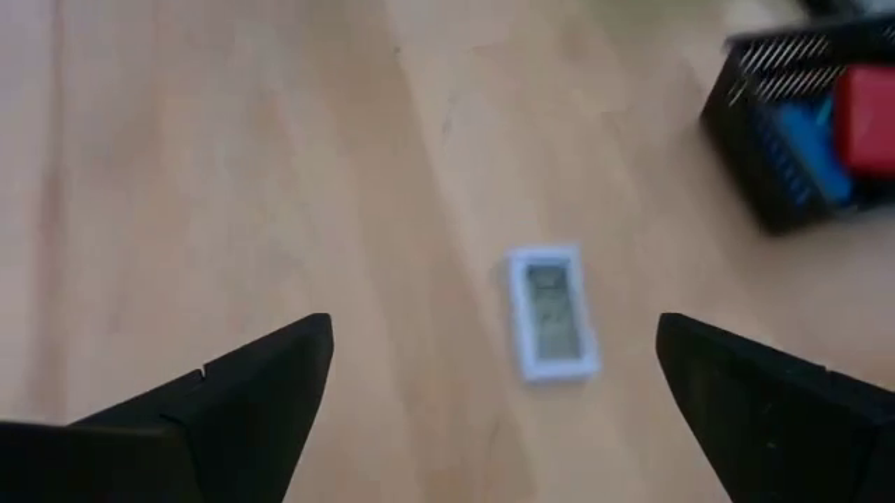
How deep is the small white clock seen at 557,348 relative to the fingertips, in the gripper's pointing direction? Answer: 3.3 in
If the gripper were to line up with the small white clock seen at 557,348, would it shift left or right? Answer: Right
